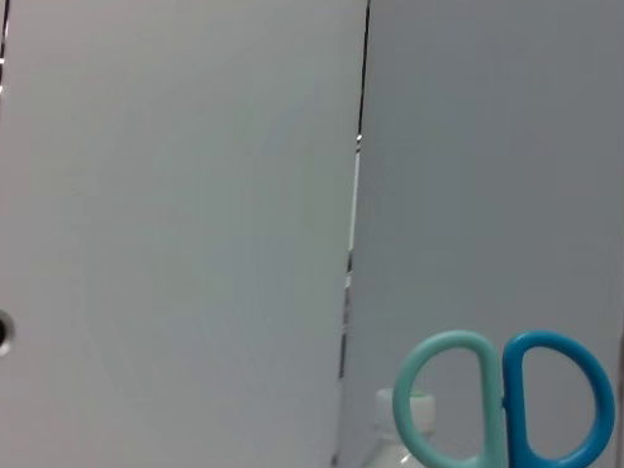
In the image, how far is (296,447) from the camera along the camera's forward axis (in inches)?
35.05

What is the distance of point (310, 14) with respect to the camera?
88.8 centimetres

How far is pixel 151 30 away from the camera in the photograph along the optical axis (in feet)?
2.653

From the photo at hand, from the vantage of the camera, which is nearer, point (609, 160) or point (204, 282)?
point (609, 160)

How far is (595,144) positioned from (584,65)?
2.68 inches

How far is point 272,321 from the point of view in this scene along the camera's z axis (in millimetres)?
875

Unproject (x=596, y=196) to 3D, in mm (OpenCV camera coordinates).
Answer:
(224, -29, 603)

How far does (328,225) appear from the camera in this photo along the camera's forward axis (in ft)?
2.962

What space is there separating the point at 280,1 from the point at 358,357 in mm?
417

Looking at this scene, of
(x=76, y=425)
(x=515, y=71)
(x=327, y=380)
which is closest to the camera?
(x=515, y=71)

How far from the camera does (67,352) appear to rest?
0.779m

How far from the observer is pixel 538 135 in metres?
0.662

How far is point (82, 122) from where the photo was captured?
0.780m

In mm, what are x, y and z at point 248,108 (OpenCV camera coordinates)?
(-71, -141, 856)

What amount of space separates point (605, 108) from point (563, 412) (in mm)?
243

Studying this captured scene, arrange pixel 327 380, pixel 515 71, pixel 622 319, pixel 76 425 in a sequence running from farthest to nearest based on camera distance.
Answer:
pixel 327 380 > pixel 76 425 > pixel 515 71 > pixel 622 319

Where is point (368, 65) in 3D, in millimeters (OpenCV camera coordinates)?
(68, -202, 913)

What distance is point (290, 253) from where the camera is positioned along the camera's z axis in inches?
34.74

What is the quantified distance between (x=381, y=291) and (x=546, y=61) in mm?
315

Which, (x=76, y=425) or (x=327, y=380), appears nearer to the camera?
(x=76, y=425)

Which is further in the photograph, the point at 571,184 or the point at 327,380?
the point at 327,380

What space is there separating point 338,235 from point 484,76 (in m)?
0.271

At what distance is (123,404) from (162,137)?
0.282 meters
